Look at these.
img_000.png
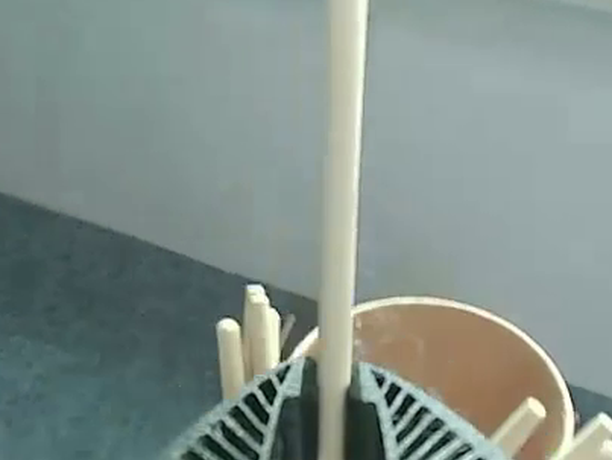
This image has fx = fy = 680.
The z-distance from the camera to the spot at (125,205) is 574 mm.
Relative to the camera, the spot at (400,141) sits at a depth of 397 mm.
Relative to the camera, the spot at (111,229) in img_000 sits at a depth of 605 mm.
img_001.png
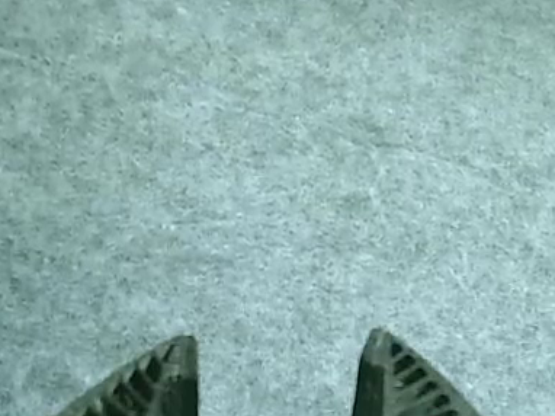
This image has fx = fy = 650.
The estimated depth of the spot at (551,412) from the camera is 227 mm.
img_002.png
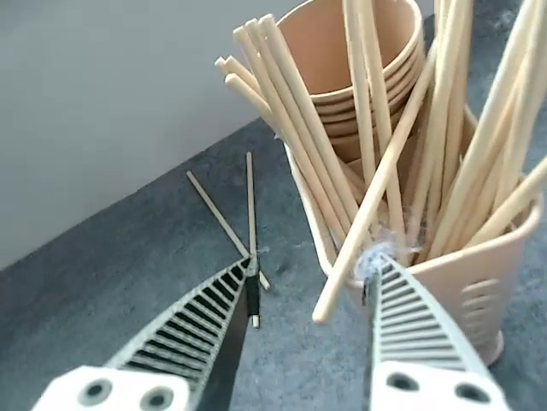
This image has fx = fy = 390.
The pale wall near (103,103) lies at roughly 383 mm from the camera.
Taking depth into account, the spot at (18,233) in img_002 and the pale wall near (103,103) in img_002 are 196 mm apart.
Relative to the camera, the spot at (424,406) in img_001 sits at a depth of 105 mm.
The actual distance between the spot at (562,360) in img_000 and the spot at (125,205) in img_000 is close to 358 mm.
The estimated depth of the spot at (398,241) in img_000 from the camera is 429 mm.
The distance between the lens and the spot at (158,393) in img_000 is 454 mm.
